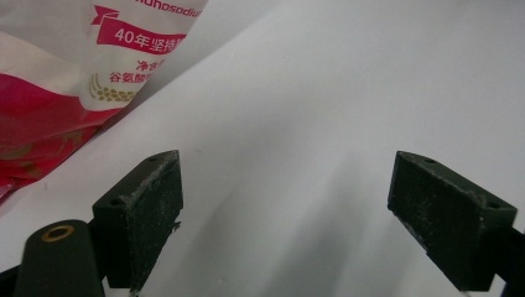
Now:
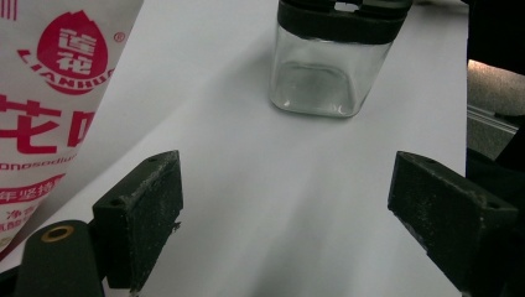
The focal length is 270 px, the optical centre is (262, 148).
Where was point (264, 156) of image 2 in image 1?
[357, 66]
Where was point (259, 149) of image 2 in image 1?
[351, 59]
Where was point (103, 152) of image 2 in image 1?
[196, 47]
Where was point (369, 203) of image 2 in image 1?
[470, 120]
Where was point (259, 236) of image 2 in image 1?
[356, 134]
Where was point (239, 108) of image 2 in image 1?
[328, 21]
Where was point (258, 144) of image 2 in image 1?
[350, 54]
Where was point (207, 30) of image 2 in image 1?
out of view
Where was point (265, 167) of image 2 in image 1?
[359, 76]
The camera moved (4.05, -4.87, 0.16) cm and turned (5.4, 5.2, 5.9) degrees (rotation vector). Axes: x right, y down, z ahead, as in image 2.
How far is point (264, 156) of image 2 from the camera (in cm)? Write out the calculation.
Same point in image 1: (357, 66)
Lens distortion: small
Corrected for the turn = (357, 66) rotated by (-5.4, -5.2, -5.9) degrees = (321, 87)
Parallax in y = 87 − 156 = -69 px
Pixels from centre = 87 − 148 = -61 px
Depth = (focal length × move down − pixels from centre × move ahead) ÷ parallax = (270 × (-4.87) − (-61) × 0.16) ÷ (-69) = (-1314.9 − (-9.76)) ÷ (-69) = -1305.14 ÷ (-69) = 18.9 cm
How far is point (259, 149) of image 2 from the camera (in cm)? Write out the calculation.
Same point in image 1: (351, 59)
Lens distortion: small
Corrected for the turn = (351, 59) rotated by (-5.4, -5.2, -5.9) degrees = (315, 81)
Parallax in y = 81 − 149 = -68 px
Pixels from centre = 81 − 148 = -67 px
Depth = (focal length × move down − pixels from centre × move ahead) ÷ parallax = (270 × (-4.87) − (-67) × 0.16) ÷ (-68) = (-1314.9 − (-10.72)) ÷ (-68) = -1304.18 ÷ (-68) = 19.2 cm
